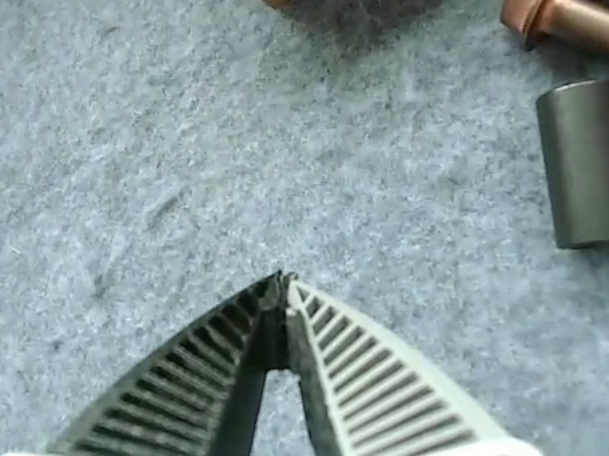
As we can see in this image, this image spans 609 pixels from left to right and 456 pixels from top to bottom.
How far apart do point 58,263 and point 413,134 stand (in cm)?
13.5

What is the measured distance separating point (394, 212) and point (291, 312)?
49 mm

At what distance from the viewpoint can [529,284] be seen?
0.458 feet

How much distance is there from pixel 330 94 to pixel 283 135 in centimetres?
1.8

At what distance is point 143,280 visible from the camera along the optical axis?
19.6cm

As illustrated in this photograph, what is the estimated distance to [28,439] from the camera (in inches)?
8.48

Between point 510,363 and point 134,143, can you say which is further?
point 134,143

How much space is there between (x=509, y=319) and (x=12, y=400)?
6.92 inches

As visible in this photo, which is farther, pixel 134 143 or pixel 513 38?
pixel 134 143

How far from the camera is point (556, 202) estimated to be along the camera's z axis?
0.127 m

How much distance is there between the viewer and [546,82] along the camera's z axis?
5.55 inches

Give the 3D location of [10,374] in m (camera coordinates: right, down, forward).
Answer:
(-0.106, 0.052, 0.223)

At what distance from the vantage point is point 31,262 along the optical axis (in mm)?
223

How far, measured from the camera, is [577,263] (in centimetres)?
13.5

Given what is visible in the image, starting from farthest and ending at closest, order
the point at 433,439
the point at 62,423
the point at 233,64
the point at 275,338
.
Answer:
the point at 62,423 > the point at 233,64 > the point at 275,338 > the point at 433,439

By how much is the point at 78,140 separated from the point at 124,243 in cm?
4.5

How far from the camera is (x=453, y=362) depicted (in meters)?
0.147

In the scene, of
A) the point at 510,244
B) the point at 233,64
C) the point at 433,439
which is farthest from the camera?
the point at 233,64

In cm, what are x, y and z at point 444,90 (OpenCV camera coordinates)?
(3.6, -3.5, 15.2)

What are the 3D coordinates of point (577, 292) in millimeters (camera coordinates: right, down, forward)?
(61, 14, 135)

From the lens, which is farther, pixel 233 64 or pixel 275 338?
pixel 233 64

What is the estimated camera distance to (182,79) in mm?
195
